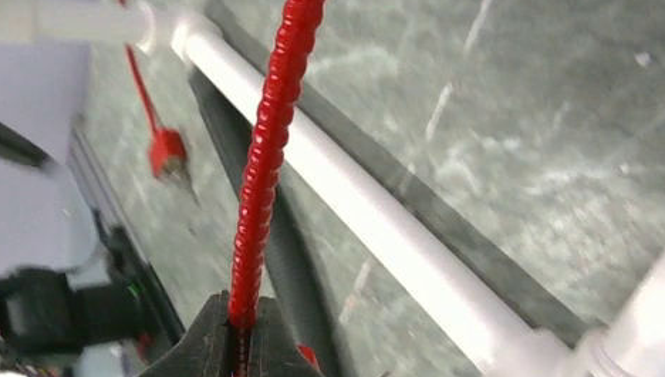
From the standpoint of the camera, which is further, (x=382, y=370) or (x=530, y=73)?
(x=382, y=370)

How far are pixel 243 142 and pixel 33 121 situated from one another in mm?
462

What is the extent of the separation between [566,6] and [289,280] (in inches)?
7.98

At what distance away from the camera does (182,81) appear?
50.0 centimetres

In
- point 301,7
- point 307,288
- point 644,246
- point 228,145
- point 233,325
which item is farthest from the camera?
point 228,145

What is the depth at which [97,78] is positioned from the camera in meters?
0.69

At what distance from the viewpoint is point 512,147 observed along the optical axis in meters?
0.26

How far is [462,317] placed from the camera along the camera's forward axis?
245mm

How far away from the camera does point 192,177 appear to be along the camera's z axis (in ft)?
1.63

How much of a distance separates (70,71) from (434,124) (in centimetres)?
57.8

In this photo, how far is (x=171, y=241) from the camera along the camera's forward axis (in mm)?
545

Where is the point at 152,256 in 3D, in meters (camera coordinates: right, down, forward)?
(-0.175, 0.066, 0.584)

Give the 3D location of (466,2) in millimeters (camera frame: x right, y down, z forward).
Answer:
(55, -77, 269)

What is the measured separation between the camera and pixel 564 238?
23.9 centimetres

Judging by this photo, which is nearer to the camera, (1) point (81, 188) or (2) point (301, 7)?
(2) point (301, 7)

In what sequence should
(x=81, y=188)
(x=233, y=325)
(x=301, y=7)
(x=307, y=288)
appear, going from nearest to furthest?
1. (x=301, y=7)
2. (x=233, y=325)
3. (x=307, y=288)
4. (x=81, y=188)

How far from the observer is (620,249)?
0.22m

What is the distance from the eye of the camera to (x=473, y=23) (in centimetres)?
26.7

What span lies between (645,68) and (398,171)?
0.394 feet

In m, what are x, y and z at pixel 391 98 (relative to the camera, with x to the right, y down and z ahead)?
(0.028, -0.043, 0.307)

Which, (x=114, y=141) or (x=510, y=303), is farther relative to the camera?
(x=114, y=141)

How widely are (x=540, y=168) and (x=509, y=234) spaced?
30mm

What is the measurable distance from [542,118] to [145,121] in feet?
1.38
